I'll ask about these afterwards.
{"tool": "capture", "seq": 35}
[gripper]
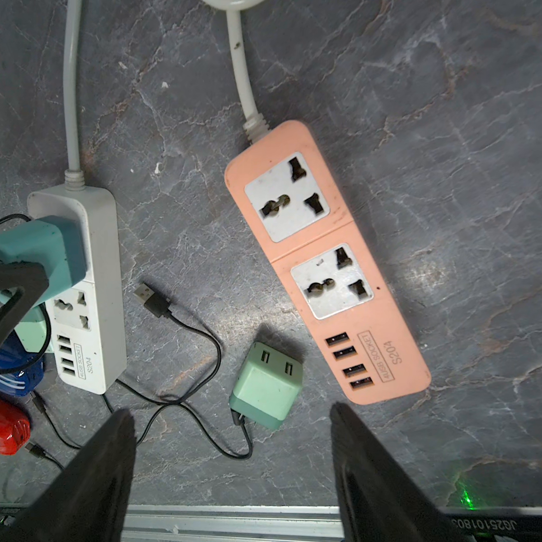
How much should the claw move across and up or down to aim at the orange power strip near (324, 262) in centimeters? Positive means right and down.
(+5, -1)

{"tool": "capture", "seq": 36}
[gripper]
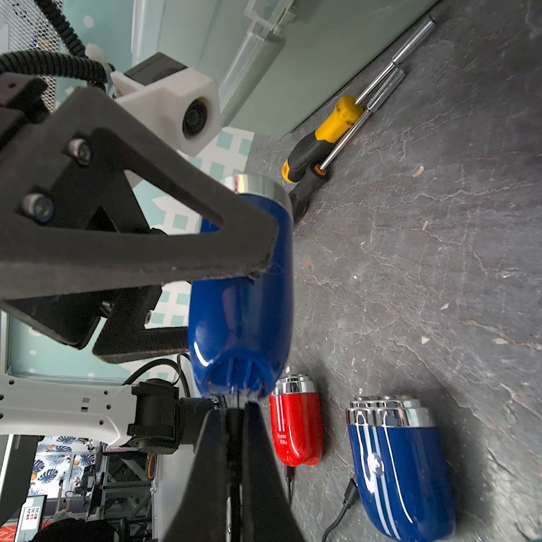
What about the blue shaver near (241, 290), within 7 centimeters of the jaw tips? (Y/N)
Y

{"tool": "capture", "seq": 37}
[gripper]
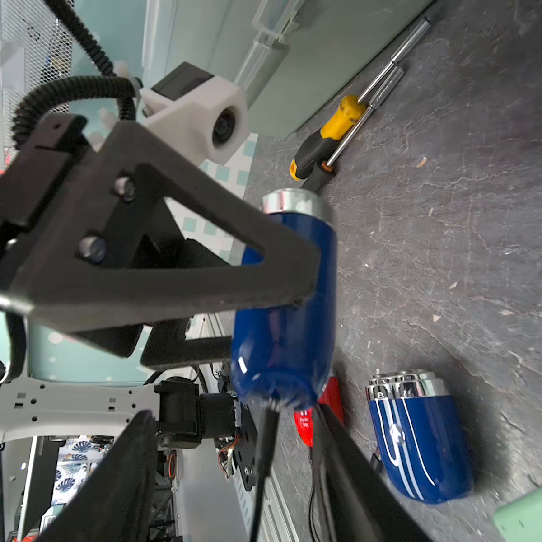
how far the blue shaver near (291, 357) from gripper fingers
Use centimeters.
3

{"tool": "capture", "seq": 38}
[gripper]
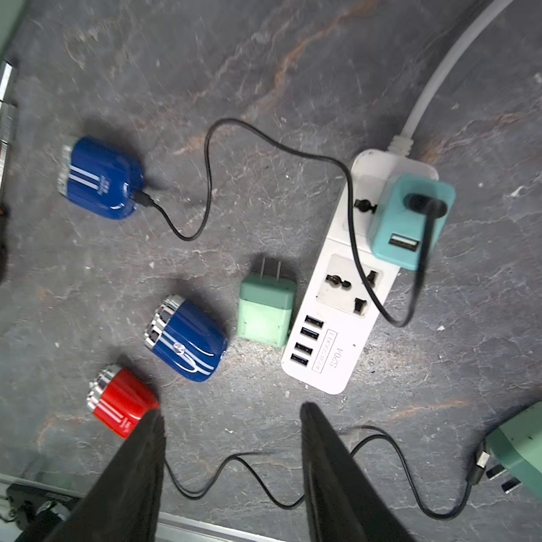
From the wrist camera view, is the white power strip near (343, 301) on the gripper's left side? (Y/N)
N

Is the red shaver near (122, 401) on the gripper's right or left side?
left

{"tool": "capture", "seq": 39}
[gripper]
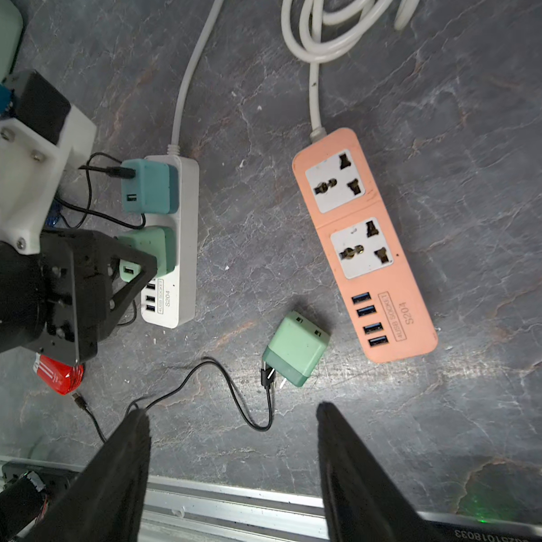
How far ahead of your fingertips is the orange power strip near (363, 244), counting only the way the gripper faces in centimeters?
14

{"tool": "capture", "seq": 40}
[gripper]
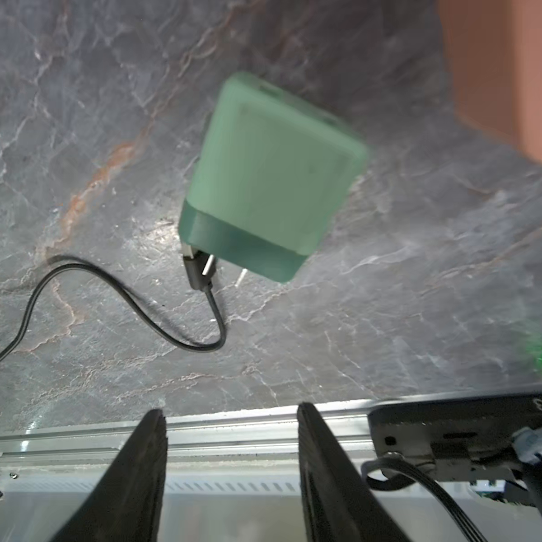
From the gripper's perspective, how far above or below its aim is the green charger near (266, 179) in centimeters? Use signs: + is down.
-7

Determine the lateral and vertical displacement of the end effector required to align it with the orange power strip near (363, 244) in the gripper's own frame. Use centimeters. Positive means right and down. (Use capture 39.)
(+10, +0)

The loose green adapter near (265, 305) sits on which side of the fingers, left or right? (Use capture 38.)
right

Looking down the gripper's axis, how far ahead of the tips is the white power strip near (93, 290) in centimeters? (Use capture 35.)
13

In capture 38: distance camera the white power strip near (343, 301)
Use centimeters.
21

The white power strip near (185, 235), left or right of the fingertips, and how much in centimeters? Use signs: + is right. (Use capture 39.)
-5

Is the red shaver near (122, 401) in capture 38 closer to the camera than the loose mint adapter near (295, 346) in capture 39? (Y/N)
N

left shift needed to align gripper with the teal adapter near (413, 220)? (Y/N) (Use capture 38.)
N

